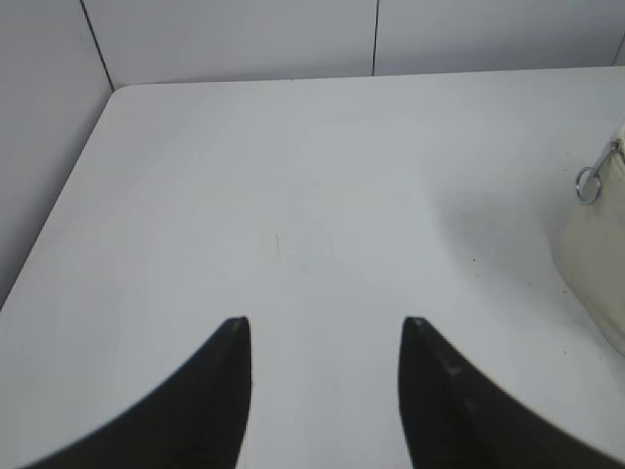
Question: What depth would a depth sensor at the camera report for the bag at (x=600, y=254) (cm)?
Answer: 37.8 centimeters.

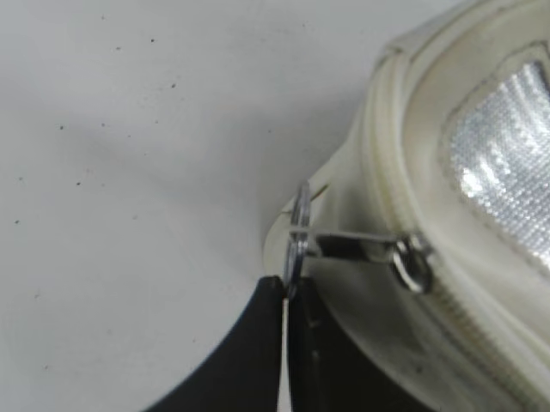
Question: What depth would a depth sensor at the camera report for the spot at (x=25, y=183) (cm)?
Answer: 20.6 centimeters.

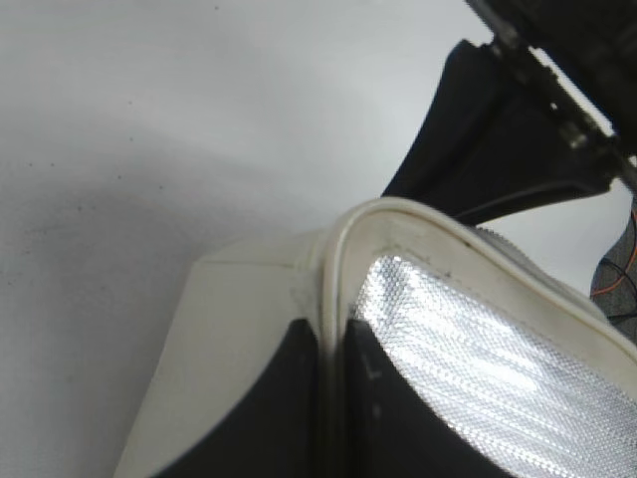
Question: What depth would a depth sensor at the camera report for the spot at (x=335, y=407) (cm)?
Answer: 10.1 centimeters.

